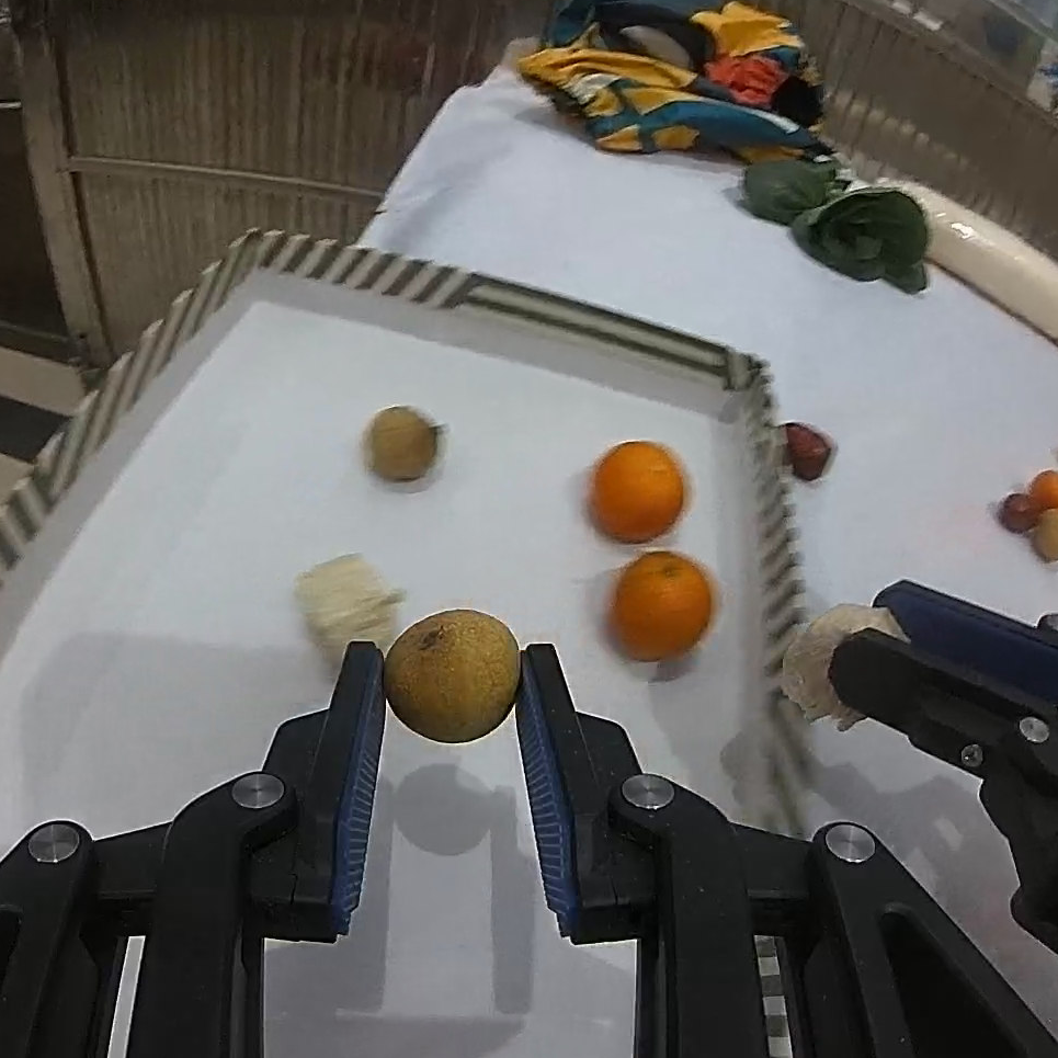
> Is the brown round fruit seen at <452, 673>'s width under 4cm? (Y/N)
Y.
> How far is the colourful cloth seen at <659, 65> located from the brown round fruit seen at <452, 673>? Answer in cm. Number only.
54.5
> Tell which is farther away: the colourful cloth seen at <659, 65> or the brown round fruit seen at <452, 673>.
colourful cloth
